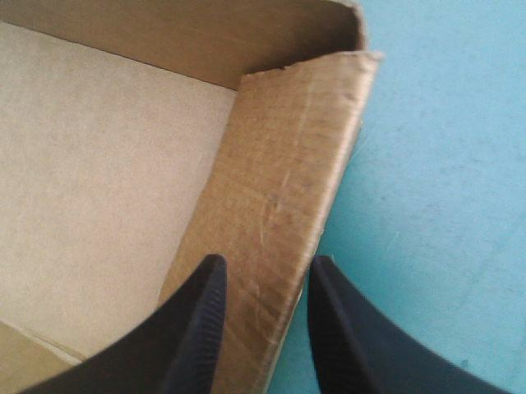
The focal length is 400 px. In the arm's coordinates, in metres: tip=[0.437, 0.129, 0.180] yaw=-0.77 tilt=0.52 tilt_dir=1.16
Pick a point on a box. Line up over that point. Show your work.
Box: at (176, 131)
Where the gripper would land: (266, 284)
Gap right in the image ~ -0.069 m
Gap up in the image ~ 0.070 m
Image right, in the arm's axes = (cos(yaw), sin(yaw)) = (cos(-0.77), sin(-0.77)) = (0.718, -0.696)
Image up, in the arm's axes = (-sin(yaw), cos(yaw)) = (0.696, 0.718)
Move = gap right * image right + gap up * image up = -0.069 * (0.718, -0.696) + 0.070 * (0.696, 0.718) = (-0.001, 0.098) m
Goal = tip + move = (0.437, 0.129) + (-0.001, 0.098) = (0.436, 0.227) m
Length of the move = sqrt((-0.001)**2 + 0.098**2) = 0.098 m
Lined up before moving (within 0.02 m)? 0.098 >= 0.02, so no
